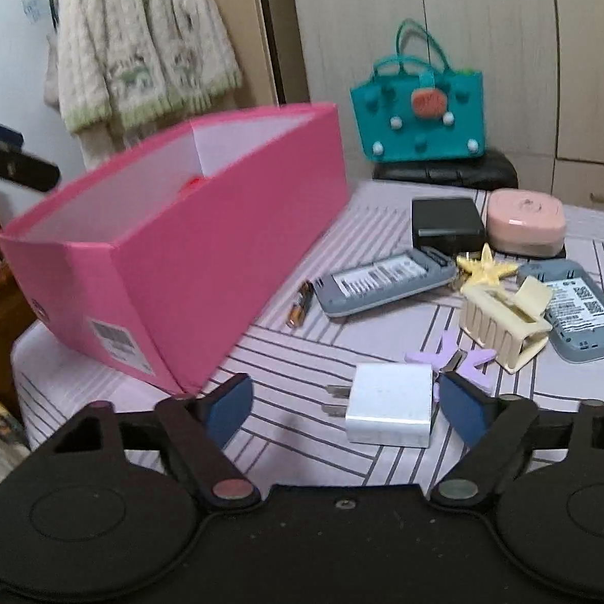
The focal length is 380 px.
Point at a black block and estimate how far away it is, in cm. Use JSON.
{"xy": [447, 226], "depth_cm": 29.7}
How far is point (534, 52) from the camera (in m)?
0.761
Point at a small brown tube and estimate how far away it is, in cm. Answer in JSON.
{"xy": [301, 305], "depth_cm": 25.5}
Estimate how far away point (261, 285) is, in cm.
25.4
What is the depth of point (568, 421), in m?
0.080
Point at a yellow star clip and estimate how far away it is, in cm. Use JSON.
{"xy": [485, 267], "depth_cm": 26.6}
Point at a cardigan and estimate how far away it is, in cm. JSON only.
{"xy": [135, 42], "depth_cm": 74.4}
